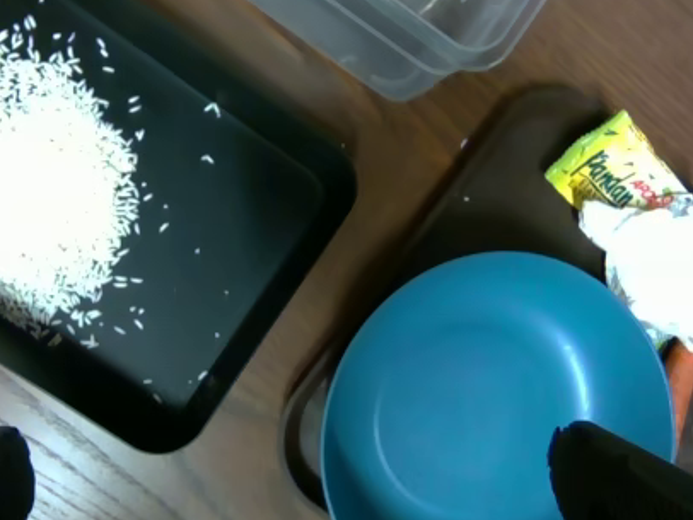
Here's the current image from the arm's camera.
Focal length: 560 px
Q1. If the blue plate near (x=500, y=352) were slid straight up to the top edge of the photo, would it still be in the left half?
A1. No.

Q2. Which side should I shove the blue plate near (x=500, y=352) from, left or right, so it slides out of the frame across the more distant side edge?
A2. Right.

